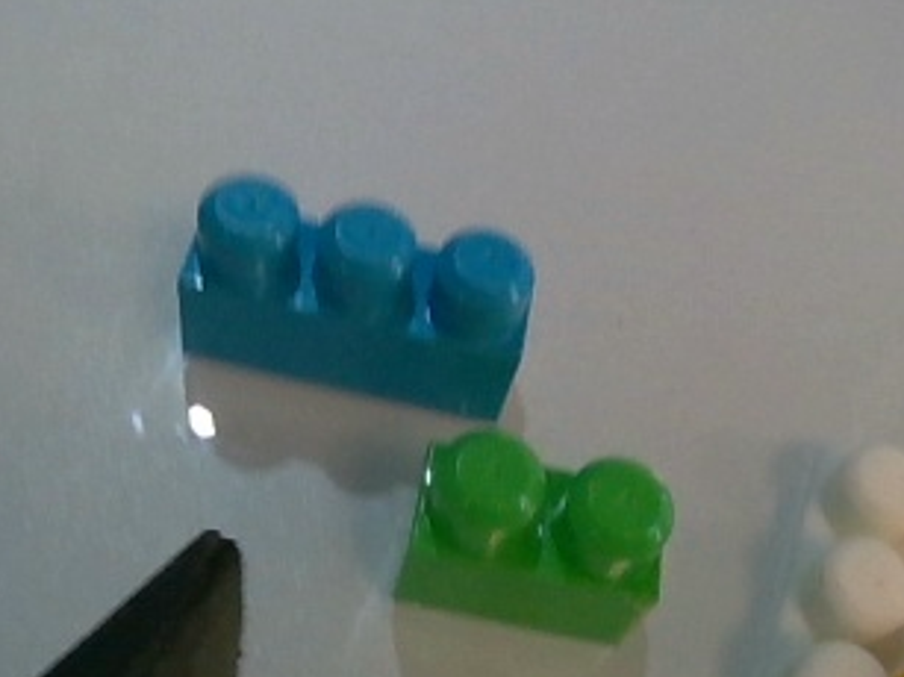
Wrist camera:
Operator: Imagine someone sliding the green brick at (x=525, y=543) over to the blue brick at (x=337, y=301). Right or left, in the image?
Robot: left
Operator: Up or down: where is the green brick at (x=525, y=543) in the image relative to the blue brick at (x=337, y=301)?
Robot: down
Operator: Fingers open to 0.1 metres. Is the green brick at (x=525, y=543) too wide for them?
Robot: No.
